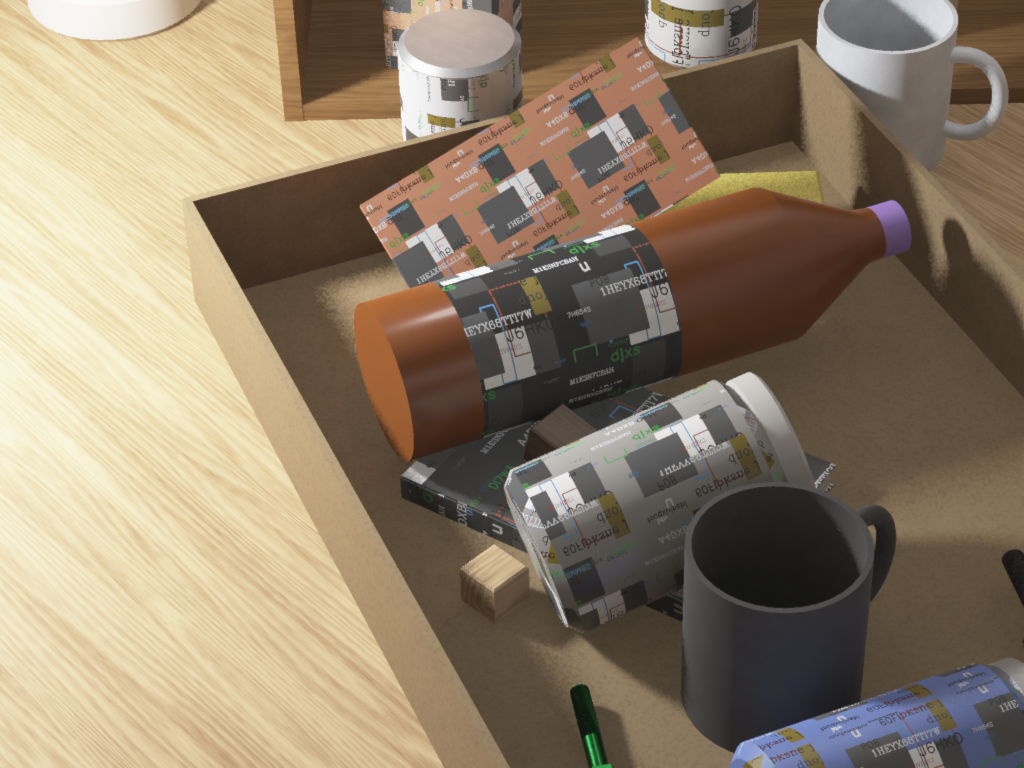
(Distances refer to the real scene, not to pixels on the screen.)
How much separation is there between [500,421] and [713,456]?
0.149 metres

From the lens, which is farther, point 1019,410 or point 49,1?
point 49,1

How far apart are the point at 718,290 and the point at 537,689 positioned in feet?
0.802

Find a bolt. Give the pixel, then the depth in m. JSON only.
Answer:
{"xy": [588, 727], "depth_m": 1.224}

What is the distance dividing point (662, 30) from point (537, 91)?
9.0 centimetres

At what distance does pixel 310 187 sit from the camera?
1.485 meters

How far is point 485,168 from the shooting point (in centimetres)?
142.7

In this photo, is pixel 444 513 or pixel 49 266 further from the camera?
pixel 49 266

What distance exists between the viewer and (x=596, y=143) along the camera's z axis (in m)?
1.429

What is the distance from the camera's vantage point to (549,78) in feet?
5.444

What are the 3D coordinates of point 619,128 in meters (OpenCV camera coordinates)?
(0.060, -0.143, 1.429)

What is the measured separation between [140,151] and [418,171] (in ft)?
0.906

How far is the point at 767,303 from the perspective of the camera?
1370 mm

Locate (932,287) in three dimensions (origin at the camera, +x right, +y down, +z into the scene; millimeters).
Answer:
(246, -56, 1487)

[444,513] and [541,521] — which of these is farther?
[444,513]

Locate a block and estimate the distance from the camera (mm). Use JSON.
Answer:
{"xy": [495, 584], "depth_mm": 1281}

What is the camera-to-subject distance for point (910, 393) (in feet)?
4.673

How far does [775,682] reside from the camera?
3.890 feet

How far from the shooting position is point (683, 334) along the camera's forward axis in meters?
1.358
